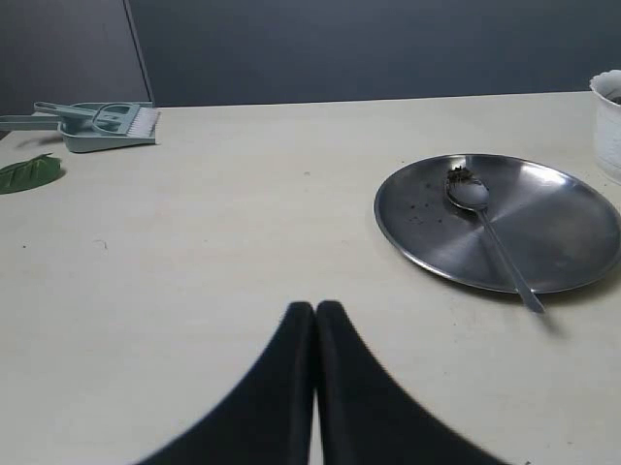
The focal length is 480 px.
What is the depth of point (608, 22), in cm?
87.7
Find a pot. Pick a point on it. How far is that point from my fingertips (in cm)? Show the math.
Where the fingertips would meet: at (315, 337), depth ≈ 12.0 cm
Pot: at (609, 120), depth ≈ 43.8 cm
Forward = object depth - fingertip depth = 43.8 - 12.0 = 31.8 cm
Right of the fingertips ≈ 27.1 cm
Down from the fingertips ≈ -11.4 cm
Distance = √(forward² + right² + down²) = √(31.8² + 27.1² + (-11.4)²) = 43.3 cm
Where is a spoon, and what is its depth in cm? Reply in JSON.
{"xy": [516, 278], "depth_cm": 34.6}
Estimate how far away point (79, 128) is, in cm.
60.0
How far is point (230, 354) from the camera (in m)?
0.326
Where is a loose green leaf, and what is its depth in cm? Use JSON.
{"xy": [27, 174], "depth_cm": 52.9}
